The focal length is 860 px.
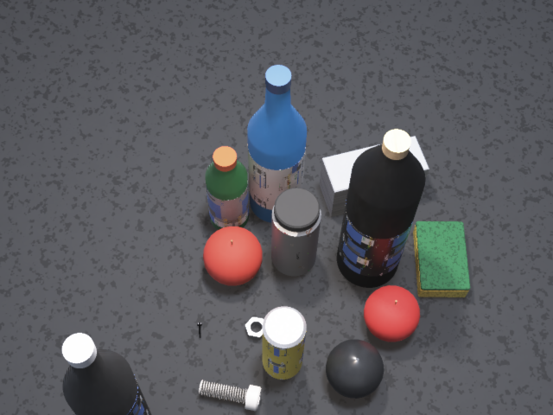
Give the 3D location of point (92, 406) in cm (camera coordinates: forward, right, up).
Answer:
(91.4, -19.4, -21.0)

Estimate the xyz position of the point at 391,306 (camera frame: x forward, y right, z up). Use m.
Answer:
(1.114, 0.149, -0.128)

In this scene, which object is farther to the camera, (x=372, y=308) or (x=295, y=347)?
(x=372, y=308)

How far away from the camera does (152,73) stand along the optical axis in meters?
1.37

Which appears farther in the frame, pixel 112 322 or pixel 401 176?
pixel 112 322

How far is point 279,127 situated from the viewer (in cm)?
105.6

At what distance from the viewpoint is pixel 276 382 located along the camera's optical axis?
1.14 meters

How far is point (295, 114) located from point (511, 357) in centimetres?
44.1

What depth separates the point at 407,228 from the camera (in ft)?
3.50

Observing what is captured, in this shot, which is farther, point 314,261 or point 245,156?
point 245,156

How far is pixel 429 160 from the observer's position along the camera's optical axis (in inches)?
51.15

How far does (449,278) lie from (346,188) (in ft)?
0.61

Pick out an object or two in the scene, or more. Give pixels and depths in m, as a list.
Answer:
- sponge (441, 259): 1.188 m
- jar (295, 231): 1.083 m
- bottle (379, 211): 1.002 m

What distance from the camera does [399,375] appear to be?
3.746ft

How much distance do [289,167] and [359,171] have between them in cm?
14.0

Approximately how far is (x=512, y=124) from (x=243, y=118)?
0.42 m

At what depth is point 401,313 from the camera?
1.11 m

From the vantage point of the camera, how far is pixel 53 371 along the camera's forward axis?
3.739 feet
